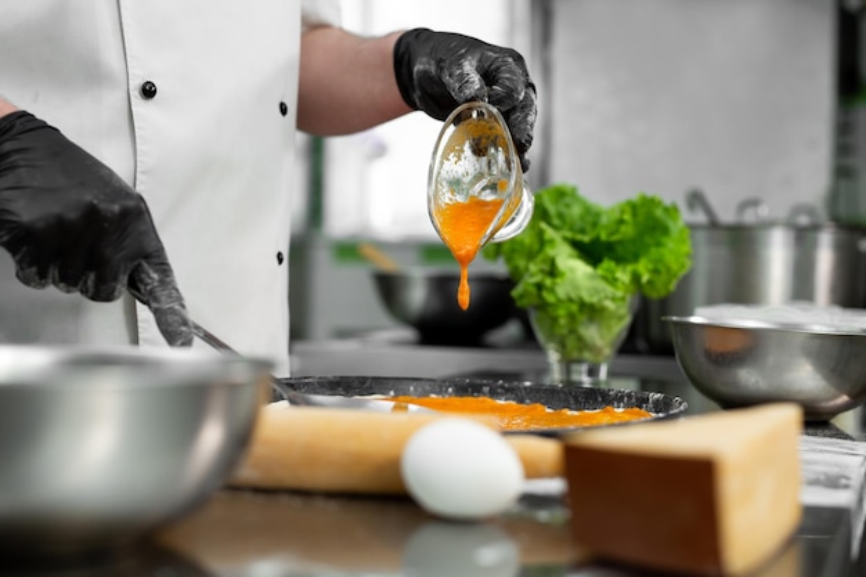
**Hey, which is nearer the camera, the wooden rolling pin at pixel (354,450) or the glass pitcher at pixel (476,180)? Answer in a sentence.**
The nearer to the camera, of the wooden rolling pin at pixel (354,450) and the glass pitcher at pixel (476,180), is the wooden rolling pin.

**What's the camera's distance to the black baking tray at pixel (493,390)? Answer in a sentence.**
The camera is separated from the black baking tray at pixel (493,390) by 112.5 cm.

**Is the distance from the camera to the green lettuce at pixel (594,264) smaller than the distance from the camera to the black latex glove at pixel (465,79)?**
No

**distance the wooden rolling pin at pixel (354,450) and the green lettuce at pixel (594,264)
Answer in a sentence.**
The actual distance between the wooden rolling pin at pixel (354,450) and the green lettuce at pixel (594,264) is close to 70.4 cm.

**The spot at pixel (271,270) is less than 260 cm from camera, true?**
Yes

